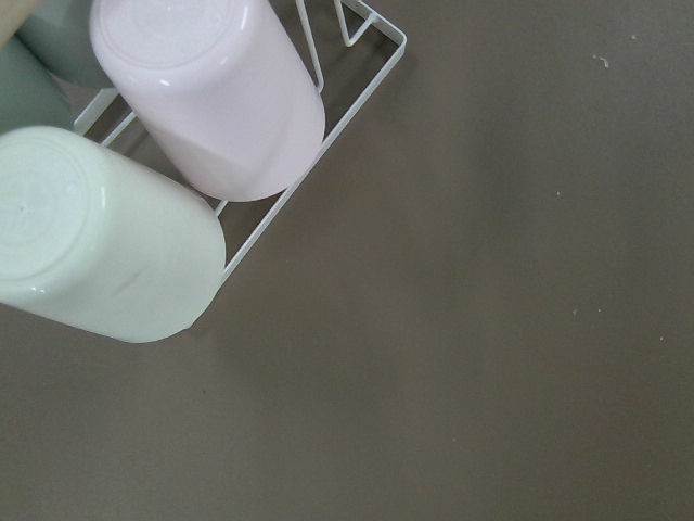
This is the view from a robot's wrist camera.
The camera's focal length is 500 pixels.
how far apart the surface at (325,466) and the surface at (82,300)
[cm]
~19.3 centimeters

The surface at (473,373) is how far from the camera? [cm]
30.8 centimeters from the camera.

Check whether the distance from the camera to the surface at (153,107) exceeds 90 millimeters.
Yes

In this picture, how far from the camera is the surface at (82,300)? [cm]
Its depth is about 16.2 centimeters.

